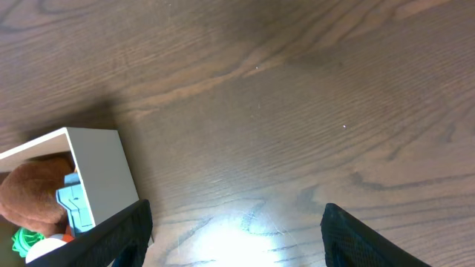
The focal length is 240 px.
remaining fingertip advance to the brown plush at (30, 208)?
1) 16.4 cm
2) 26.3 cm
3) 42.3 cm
1)
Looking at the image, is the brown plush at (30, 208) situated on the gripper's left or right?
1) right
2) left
2)
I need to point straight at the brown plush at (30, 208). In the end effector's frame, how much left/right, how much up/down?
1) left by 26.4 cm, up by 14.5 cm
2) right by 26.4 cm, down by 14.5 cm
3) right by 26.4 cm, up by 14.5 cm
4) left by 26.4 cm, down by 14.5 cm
4)
